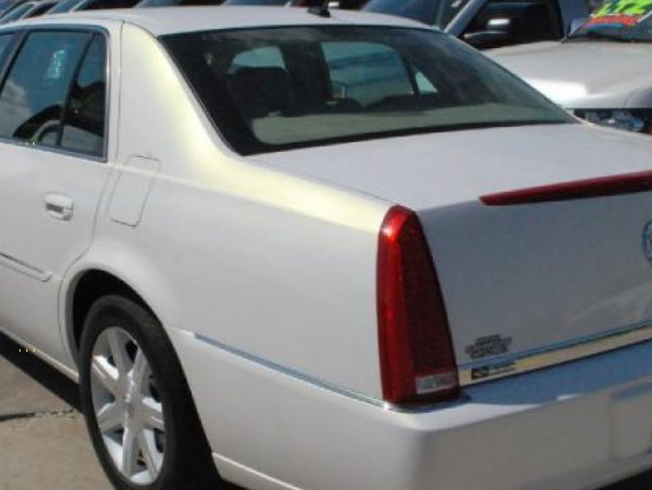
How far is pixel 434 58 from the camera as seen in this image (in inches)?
154

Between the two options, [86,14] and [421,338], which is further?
[86,14]

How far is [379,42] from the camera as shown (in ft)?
12.8

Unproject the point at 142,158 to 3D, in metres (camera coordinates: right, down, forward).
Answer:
(-0.57, -0.27, 3.31)

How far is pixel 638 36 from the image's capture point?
6434 millimetres

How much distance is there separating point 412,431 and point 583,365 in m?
0.53

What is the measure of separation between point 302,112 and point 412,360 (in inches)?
46.1

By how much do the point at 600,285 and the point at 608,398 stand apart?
29 cm

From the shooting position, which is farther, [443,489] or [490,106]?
[490,106]

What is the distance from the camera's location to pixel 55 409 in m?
4.30

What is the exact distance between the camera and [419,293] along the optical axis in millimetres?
2484

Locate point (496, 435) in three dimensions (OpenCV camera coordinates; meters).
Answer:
(0.40, 0.44, 2.47)

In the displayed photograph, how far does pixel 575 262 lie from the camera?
8.80 ft

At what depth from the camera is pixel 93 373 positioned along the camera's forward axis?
11.5ft

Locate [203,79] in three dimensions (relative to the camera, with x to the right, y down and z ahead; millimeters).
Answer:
(-386, -519, 3345)

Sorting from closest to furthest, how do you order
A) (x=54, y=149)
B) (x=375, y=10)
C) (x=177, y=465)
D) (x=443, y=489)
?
(x=443, y=489)
(x=177, y=465)
(x=54, y=149)
(x=375, y=10)

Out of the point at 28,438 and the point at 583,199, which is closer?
the point at 583,199

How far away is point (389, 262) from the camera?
2482mm

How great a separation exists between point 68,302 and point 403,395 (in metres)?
1.56

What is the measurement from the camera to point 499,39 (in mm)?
7742

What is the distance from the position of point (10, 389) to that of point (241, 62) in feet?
6.28

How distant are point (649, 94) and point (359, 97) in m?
2.06

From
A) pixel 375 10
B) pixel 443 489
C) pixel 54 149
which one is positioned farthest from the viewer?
pixel 375 10
